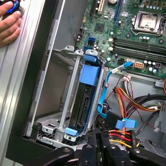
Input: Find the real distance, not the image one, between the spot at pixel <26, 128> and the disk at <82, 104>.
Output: 89mm
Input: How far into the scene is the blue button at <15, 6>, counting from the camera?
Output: 384mm
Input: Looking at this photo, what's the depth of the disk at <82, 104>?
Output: 199mm
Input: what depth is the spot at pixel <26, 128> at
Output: 198mm
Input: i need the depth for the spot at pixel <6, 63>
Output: 417mm
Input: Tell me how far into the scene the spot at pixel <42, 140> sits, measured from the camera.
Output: 192mm
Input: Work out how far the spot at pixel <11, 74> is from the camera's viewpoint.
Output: 410mm
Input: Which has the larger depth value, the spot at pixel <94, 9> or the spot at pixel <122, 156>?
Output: the spot at pixel <94, 9>
